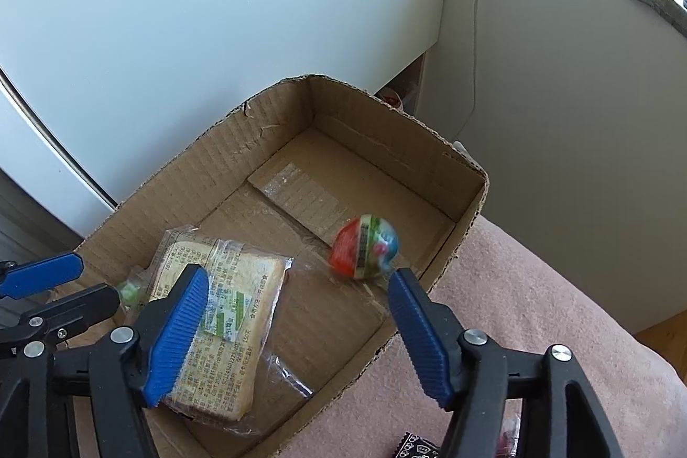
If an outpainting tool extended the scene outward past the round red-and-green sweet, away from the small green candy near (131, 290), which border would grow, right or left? right
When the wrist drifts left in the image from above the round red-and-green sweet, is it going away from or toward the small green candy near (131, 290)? toward
